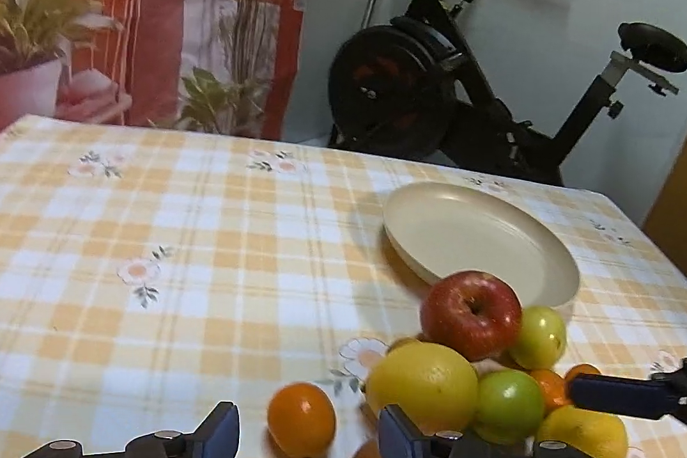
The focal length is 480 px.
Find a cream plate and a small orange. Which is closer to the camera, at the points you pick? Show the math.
Cream plate: pixel (482, 242), depth: about 44.3 cm
Small orange: pixel (301, 418), depth: about 23.4 cm
Depths: 23.4 < 44.3
Closer to the camera: small orange
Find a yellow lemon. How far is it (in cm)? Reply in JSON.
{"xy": [423, 386], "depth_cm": 23.6}
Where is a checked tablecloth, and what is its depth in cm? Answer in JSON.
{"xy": [61, 277], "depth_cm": 31.7}
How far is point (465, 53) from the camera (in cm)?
120.4
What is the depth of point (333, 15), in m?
1.46
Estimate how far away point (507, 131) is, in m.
1.05
